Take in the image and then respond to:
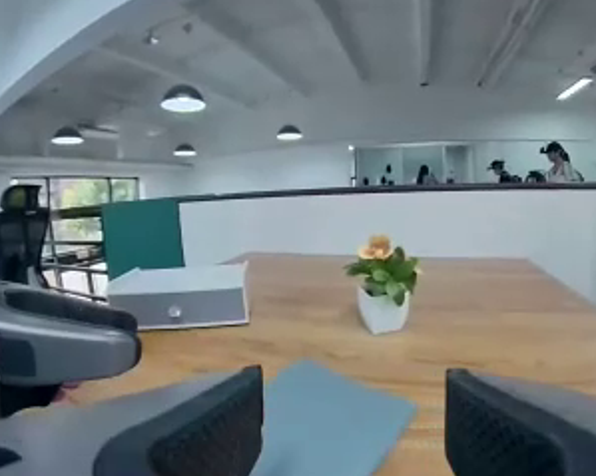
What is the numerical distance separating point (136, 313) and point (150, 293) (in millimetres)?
47

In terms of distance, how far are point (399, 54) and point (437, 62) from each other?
0.752m

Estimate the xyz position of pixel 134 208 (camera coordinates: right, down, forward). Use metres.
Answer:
(-0.855, -0.148, 1.504)

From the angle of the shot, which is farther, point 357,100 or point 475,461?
point 357,100

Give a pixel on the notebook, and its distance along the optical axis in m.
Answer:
(303, 475), 0.208 m

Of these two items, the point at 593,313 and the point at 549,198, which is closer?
the point at 593,313

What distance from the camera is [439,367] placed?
0.341 m

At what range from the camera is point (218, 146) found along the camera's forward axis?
6276 mm

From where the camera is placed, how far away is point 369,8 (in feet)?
10.673

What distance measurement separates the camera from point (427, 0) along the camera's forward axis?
9.479ft

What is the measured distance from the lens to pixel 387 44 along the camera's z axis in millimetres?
4137

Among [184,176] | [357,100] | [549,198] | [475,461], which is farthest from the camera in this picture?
[184,176]

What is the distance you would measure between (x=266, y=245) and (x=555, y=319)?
0.981 meters

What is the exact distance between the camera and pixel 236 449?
91 mm

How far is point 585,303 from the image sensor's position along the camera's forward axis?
431mm

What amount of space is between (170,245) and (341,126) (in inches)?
193.32

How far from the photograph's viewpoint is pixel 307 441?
24.6 cm

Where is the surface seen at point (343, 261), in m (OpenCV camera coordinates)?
(0.146, 0.078, 0.952)
